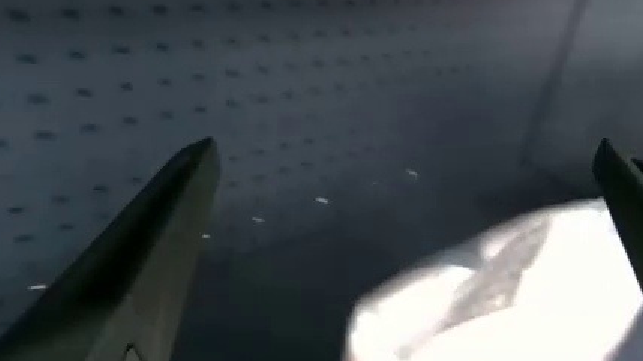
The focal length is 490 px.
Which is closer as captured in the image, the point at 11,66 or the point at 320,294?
the point at 11,66

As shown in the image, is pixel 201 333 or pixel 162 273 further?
pixel 201 333

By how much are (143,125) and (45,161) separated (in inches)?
2.74

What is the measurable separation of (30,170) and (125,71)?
0.312 feet

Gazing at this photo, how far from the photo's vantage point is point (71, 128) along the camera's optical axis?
0.372 meters

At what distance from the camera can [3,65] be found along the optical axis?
1.092 ft

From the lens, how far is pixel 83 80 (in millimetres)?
361

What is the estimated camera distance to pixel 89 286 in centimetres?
8.6

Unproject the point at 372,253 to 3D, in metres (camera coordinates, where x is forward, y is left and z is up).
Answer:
(0.514, -0.055, -0.077)

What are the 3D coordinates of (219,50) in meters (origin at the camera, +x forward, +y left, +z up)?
(0.402, 0.079, 0.103)

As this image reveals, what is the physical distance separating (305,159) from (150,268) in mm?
402

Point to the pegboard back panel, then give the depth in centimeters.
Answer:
(269, 32), 41.6 centimeters

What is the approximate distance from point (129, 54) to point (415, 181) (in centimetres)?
36.3

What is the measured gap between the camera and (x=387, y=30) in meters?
0.475

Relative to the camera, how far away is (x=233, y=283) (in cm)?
45.8

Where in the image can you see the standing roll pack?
[493, 318]

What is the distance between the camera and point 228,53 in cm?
40.7

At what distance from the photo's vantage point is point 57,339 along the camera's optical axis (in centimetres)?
7.6

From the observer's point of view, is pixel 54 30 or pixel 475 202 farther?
pixel 475 202
